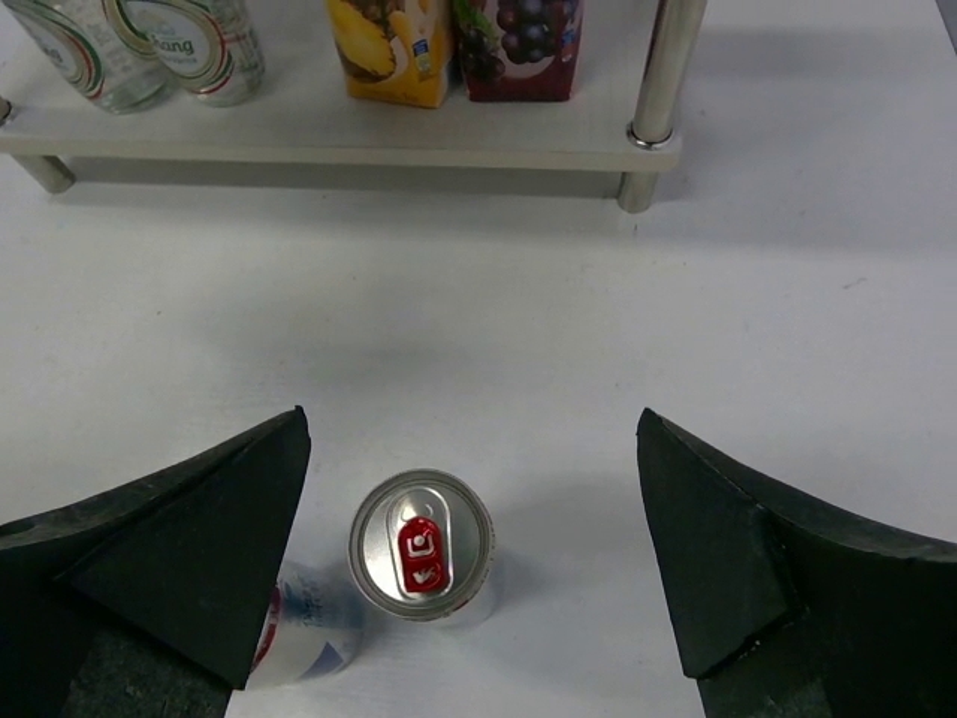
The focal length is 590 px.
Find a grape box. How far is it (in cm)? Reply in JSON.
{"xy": [516, 44], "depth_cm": 35.0}
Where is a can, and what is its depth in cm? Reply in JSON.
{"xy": [423, 534], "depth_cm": 20.8}
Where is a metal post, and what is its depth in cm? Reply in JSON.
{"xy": [655, 81], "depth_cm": 33.5}
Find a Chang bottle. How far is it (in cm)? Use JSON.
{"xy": [105, 59], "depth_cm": 36.9}
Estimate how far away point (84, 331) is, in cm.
41.1
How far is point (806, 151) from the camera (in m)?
0.447
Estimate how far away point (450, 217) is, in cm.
43.7
